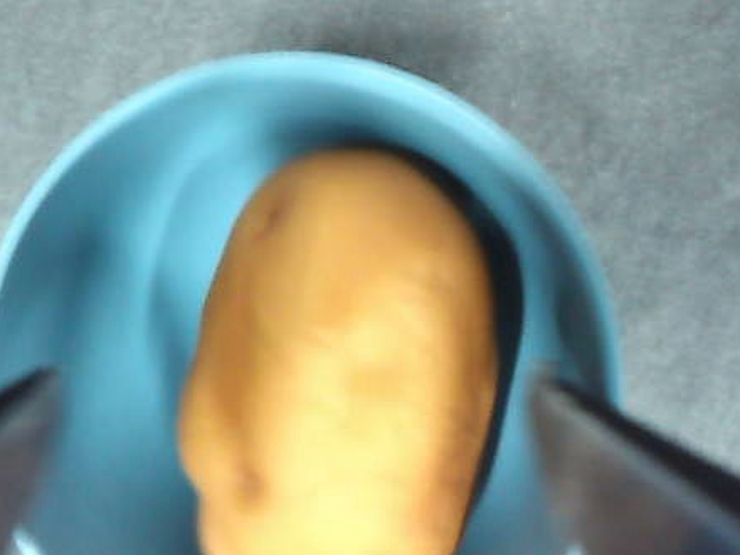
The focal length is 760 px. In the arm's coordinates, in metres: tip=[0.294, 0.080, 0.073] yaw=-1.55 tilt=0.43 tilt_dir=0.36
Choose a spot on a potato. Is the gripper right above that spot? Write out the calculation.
Potato: pixel (342, 375)
Going straight down, the gripper lands at: (304, 383)
Offset right in the picture ≈ 0.006 m
Offset up in the picture ≈ 0.001 m
Picture right, in the arm's axes = (cos(yaw), sin(yaw)) = (cos(-1.55), sin(-1.55)) = (0.021, -1.000)
Picture up, in the arm's axes = (-sin(yaw), cos(yaw)) = (1.000, 0.021)
Move = offset right × picture right + offset up × picture up = 0.006 × (0.021, -1.000) + 0.001 × (1.000, 0.021) = (0.001, -0.006) m
New position = tip + move = (0.294, 0.080) + (0.001, -0.006) = (0.295, 0.074) m
Distance to move = √(0.001² + (-0.006)²) = 0.006 m
Lined up (within 0.02 m)? 0.006 < 0.02, so yes
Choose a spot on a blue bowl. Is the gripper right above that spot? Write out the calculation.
Blue bowl: pixel (89, 342)
Going straight down, the gripper lands at: (304, 383)
Offset right in the picture ≈ -0.056 m
Offset up in the picture ≈ 0.002 m
Picture right, in the arm's axes = (cos(yaw), sin(yaw)) = (cos(-1.55), sin(-1.55)) = (0.021, -1.000)
Picture up, in the arm's axes = (-sin(yaw), cos(yaw)) = (1.000, 0.021)
Move = offset right × picture right + offset up × picture up = -0.056 × (0.021, -1.000) + 0.002 × (1.000, 0.021) = (0.001, 0.056) m
New position = tip + move = (0.294, 0.080) + (0.001, 0.056) = (0.295, 0.136) m
Distance to move = √(0.001² + 0.056²) = 0.056 m
Lined up (within 0.02 m)? 0.056 ≥ 0.02, so no
